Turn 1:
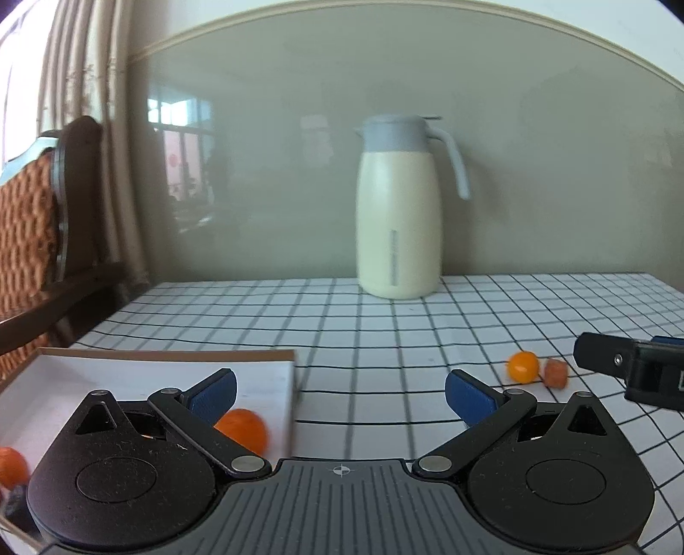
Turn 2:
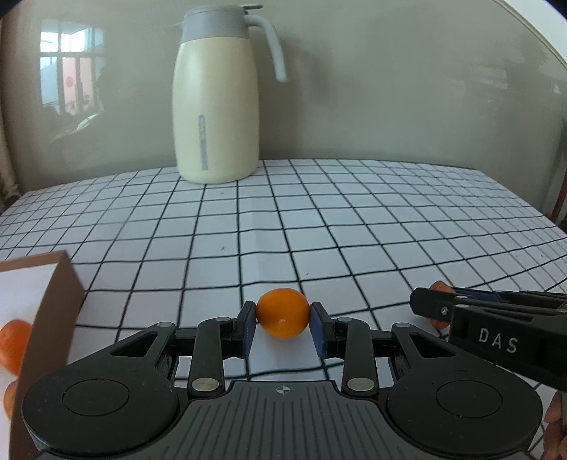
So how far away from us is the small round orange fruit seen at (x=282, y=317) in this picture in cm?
13.7 cm

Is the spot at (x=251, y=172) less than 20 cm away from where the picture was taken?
no

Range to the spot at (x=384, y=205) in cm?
33.4 cm

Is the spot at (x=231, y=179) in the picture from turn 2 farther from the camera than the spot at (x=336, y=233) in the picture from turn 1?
no

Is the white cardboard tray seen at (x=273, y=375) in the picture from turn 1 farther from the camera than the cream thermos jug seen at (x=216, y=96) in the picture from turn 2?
no

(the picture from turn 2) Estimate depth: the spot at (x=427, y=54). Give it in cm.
39.6 cm

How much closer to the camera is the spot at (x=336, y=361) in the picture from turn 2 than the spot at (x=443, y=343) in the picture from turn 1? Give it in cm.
19.3 cm

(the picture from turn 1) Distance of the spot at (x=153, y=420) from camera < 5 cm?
no

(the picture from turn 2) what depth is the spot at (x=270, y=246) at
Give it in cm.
25.1 cm

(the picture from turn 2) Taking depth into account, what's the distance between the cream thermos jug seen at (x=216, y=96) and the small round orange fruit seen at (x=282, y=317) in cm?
29.8 cm

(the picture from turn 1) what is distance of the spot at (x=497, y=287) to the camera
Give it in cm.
49.1 cm

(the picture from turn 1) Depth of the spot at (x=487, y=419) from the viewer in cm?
7.7 cm

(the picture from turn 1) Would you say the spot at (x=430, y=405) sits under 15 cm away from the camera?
no

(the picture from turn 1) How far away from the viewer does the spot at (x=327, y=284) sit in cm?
54.1 cm

